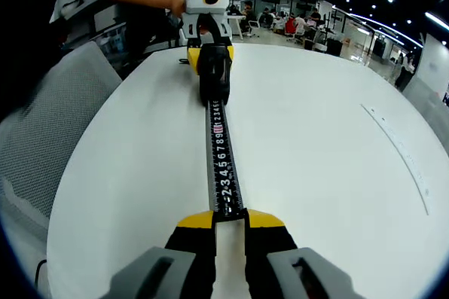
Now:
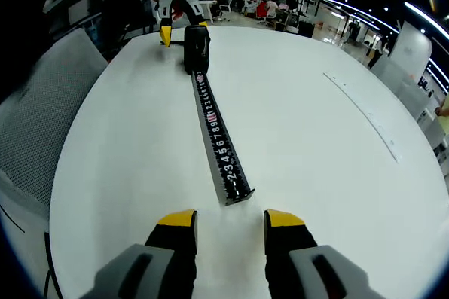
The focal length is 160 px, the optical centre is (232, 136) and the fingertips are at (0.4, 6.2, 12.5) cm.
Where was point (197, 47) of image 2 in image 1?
[214, 71]
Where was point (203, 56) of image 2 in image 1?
[221, 83]
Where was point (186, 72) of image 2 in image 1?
[202, 101]
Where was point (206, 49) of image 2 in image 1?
[226, 73]
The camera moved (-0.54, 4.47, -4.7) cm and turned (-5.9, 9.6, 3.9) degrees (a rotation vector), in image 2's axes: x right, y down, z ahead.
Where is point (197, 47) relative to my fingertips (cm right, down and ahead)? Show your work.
Same point in image 1: (214, 71)
Lens distortion: too large to triangulate
Estimated depth ≈ 24.0 cm
Right of the camera ≈ -6.0 cm
Down from the camera ≈ -15.4 cm
From the fingertips = (right, down, depth) - fingertips = (-6.0, -15.4, 24.0) - (0.4, 6.2, 12.5) = (-6.4, -21.6, 11.5) cm
Would the fingertips close on that exact spot? no
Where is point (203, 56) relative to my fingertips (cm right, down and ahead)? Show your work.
Same point in image 1: (221, 83)
Lens distortion: too large to triangulate
Estimated depth ≈ 25.1 cm
Right of the camera ≈ -5.1 cm
Down from the camera ≈ -13.9 cm
From the fingertips = (right, down, depth) - fingertips = (-5.1, -13.9, 25.1) - (0.4, 6.2, 12.5) = (-5.5, -20.1, 12.6) cm
Would the fingertips close on that exact spot? no
